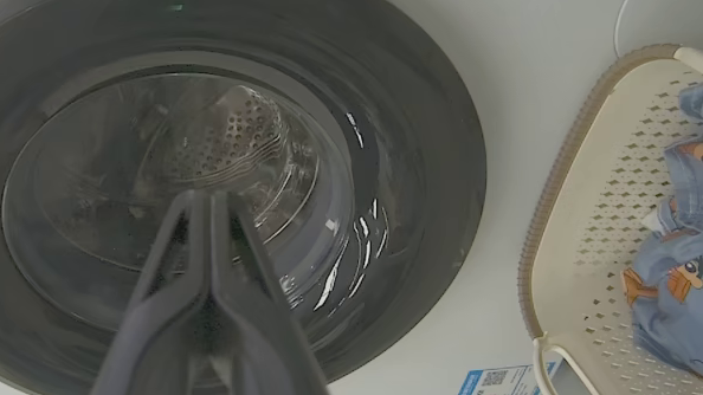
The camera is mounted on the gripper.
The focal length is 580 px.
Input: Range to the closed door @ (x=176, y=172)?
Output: Approximately 19.4in.
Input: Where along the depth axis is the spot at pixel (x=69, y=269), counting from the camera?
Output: The camera is 19.3in from the spot at pixel (x=69, y=269).
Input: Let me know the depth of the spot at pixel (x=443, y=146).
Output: Looks like 17.6in.
